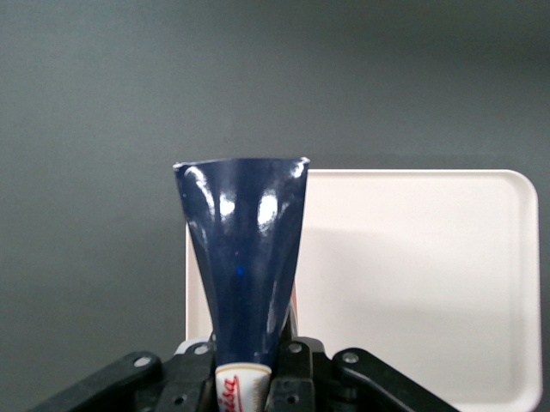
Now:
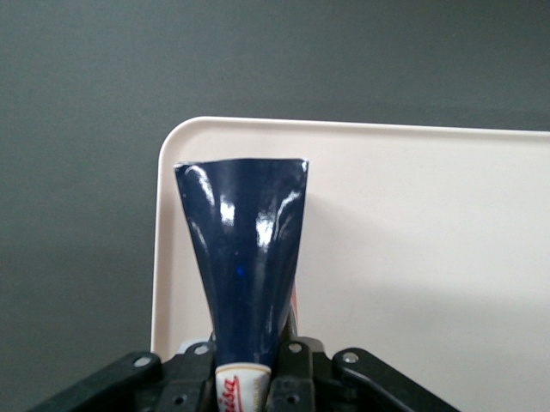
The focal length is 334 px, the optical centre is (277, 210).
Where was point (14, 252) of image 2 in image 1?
[73, 277]
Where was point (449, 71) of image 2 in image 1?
[366, 136]
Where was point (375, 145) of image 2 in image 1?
[321, 187]
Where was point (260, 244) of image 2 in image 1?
moved
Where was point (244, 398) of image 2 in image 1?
moved
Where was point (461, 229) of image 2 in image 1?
[383, 240]
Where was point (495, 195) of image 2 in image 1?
[402, 216]
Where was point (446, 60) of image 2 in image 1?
[364, 129]
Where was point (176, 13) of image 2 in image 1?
[182, 105]
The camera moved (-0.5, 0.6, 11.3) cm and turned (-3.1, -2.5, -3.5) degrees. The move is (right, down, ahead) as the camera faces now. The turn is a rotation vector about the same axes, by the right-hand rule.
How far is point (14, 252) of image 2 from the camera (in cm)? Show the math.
Same point in image 1: (73, 277)
Lens distortion: small
With the camera's turn undone = (73, 277) rotated by (3.1, 2.5, 3.5) degrees = (91, 245)
Shift in x = 91 − 14 = 77 px
Pixels from centre = 91 − 277 = -186 px
Depth = (focal length × move right − pixels from centre × move ahead) / shift = (334 × (-0.5) − (-186) × 11.3) / 77 = (-167 − (-2101.8)) / 77 = 1934.8 / 77 = 25.1 cm
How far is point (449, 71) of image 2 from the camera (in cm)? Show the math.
Same point in image 1: (366, 136)
Lens distortion: small
With the camera's turn undone = (366, 136) rotated by (3.1, 2.5, 3.5) degrees = (388, 122)
Shift in x = 388 − 449 = -61 px
Pixels from centre = 388 − 277 = 111 px
Depth = (focal length × move right − pixels from centre × move ahead) / shift = (334 × (-0.5) − 111 × 11.3) / (-61) = (-167 − 1254.3) / (-61) = -1421.3 / (-61) = 23.3 cm
